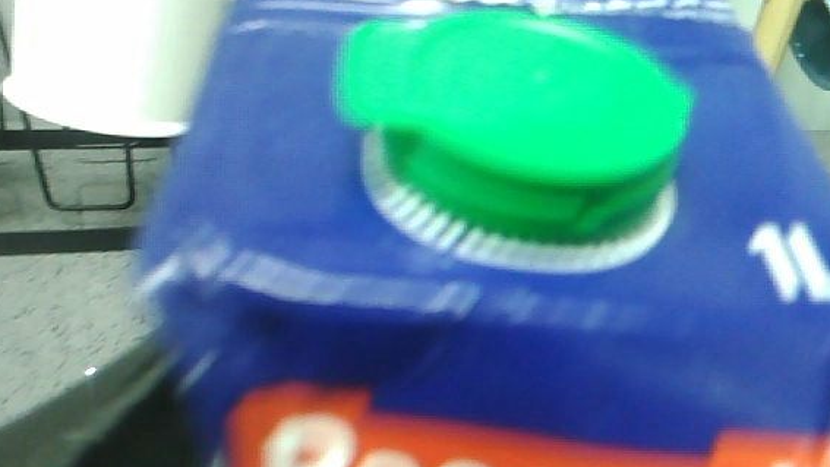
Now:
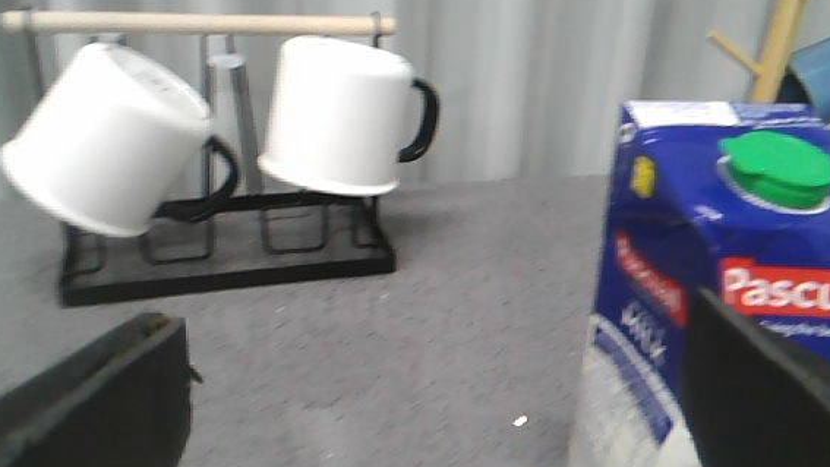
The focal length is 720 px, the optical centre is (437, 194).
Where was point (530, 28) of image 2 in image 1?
out of view
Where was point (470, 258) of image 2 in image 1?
hidden
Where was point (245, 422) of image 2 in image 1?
out of view
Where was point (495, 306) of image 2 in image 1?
hidden
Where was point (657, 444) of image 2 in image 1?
out of view
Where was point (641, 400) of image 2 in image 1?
out of view
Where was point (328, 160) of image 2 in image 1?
[67, 76]
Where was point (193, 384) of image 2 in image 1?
on the gripper
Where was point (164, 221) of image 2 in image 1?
out of view
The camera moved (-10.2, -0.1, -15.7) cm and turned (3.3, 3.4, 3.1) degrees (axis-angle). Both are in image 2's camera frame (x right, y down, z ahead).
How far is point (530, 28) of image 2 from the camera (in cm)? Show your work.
Match in image 1: out of view, so can't triangulate
Depth by eye ≈ 65.3 cm
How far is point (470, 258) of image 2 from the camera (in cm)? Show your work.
Match in image 1: hidden, so can't triangulate
Depth by eye ≈ 57.0 cm
